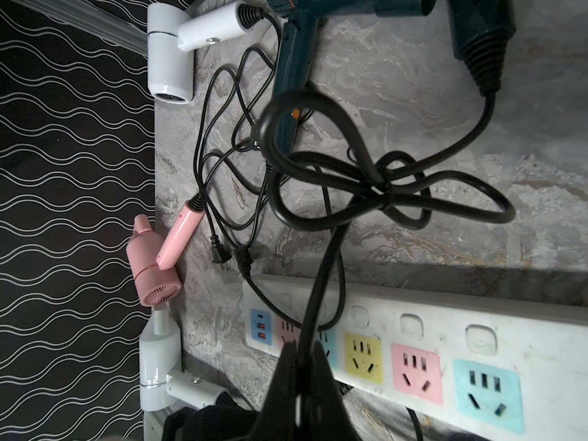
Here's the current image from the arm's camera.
Which of the two, pixel [294, 368] or pixel [112, 140], is further from the camera? Format: JSON
Answer: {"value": "pixel [112, 140]"}
Estimate the extra distance from the camera to pixel [366, 54] compared with pixel [492, 241]. I need it in cm. No need to be exact. Format: JSON
Answer: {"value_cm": 6}
Find the real distance, not the image one, between pixel [294, 368] and pixel [379, 314]. I need it in cm. No need to be exact. Format: JSON
Answer: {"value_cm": 14}
